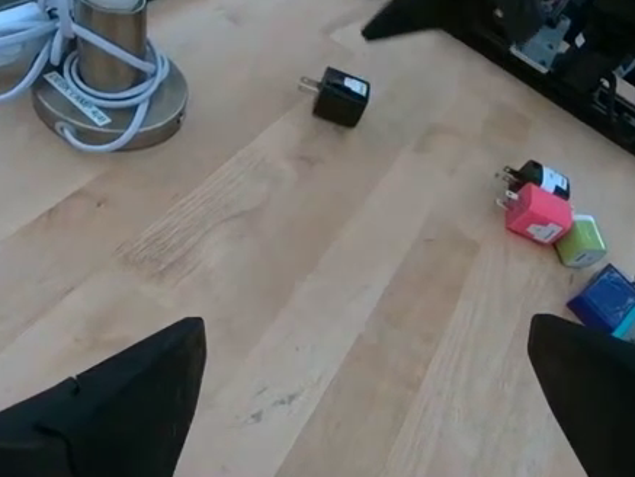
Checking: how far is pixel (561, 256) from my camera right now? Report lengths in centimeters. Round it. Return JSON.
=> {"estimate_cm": 39}
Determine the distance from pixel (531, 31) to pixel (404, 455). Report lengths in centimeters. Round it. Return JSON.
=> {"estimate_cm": 25}
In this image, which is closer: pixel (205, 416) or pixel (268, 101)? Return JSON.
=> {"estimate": "pixel (205, 416)"}
